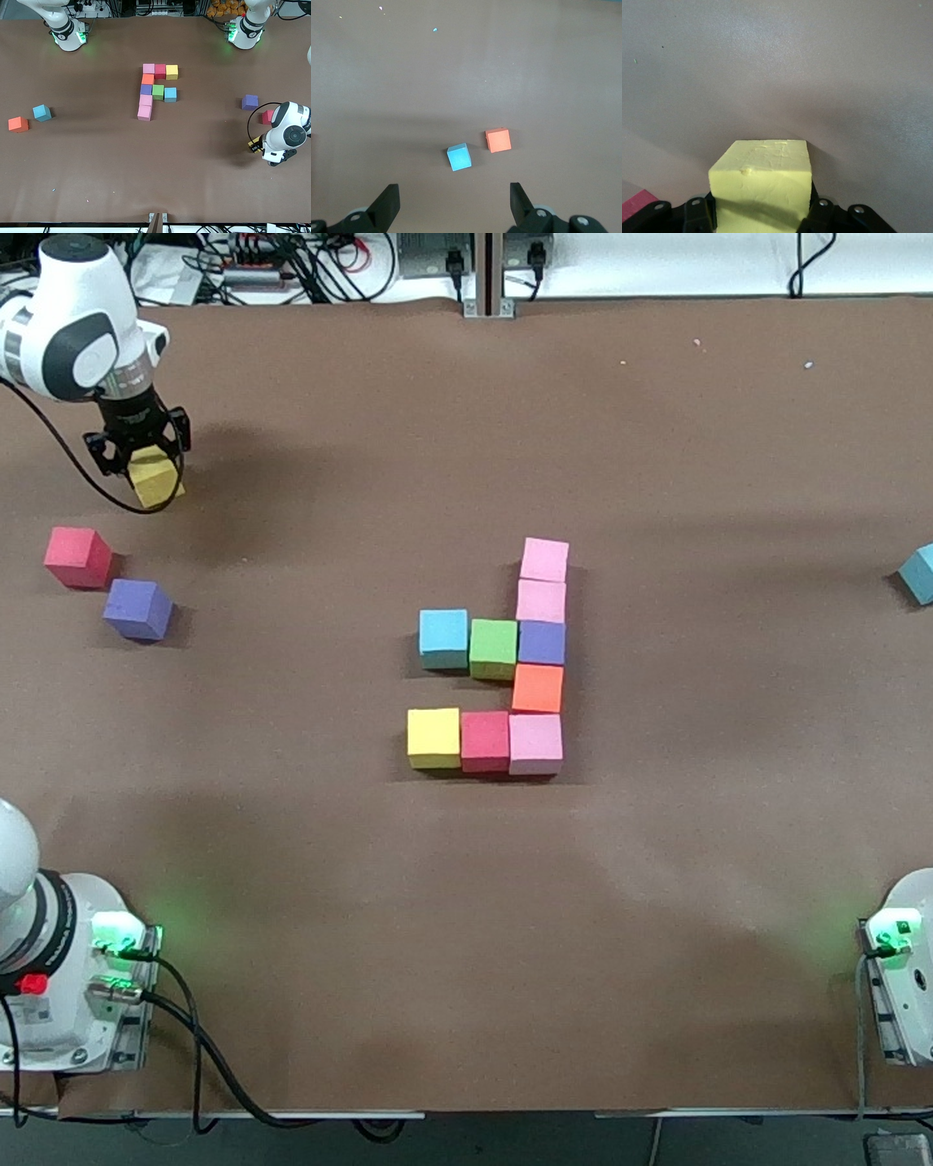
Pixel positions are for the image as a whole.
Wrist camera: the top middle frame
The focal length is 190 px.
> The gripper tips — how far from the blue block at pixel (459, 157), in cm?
The gap is 40.0 cm.
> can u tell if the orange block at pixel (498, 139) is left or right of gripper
Right!
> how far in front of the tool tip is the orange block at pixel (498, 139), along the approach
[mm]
Roughly 385 mm ahead of the tips.
